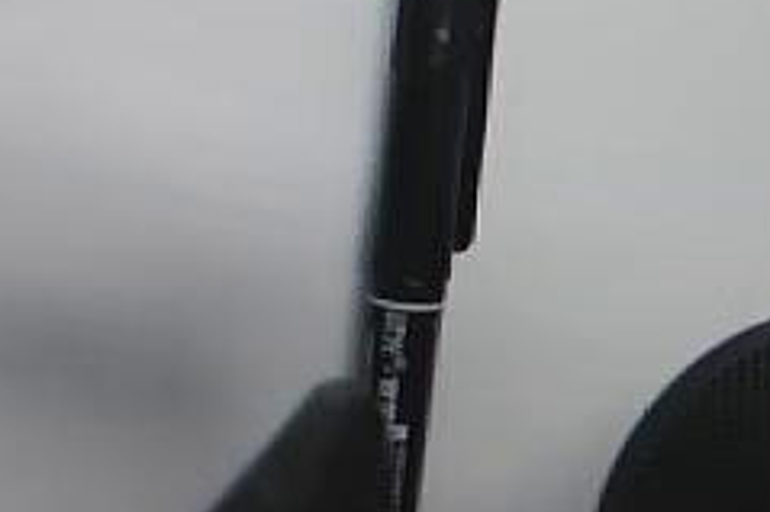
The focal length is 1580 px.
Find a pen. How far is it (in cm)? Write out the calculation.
Position in the image: (426, 204)
Opposite edges: (371, 233), (467, 244)
Size in the image = √((467 − 371)² + (244 − 233)²) = 97 px
True size ≈ 1.3 cm
Distance from the camera = focal length × true size ÷ size in the image = 1580 × 1.3 ÷ 97 = 21.2 cm
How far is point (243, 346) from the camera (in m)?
0.211
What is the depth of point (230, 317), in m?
0.210
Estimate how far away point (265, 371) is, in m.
0.213
